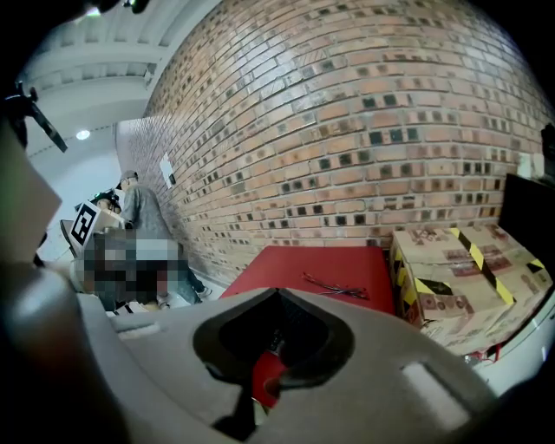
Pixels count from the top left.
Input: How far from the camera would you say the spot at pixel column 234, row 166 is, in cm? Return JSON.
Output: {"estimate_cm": 66.3}
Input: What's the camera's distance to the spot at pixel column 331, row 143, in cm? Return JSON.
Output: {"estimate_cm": 42.5}
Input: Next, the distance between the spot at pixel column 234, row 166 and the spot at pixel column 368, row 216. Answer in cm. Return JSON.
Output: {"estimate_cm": 69.7}
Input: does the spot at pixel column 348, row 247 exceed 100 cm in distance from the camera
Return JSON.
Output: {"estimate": false}
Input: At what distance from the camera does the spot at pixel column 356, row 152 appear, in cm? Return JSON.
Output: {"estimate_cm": 40.0}
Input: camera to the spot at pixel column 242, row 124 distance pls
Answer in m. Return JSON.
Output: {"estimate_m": 0.533}
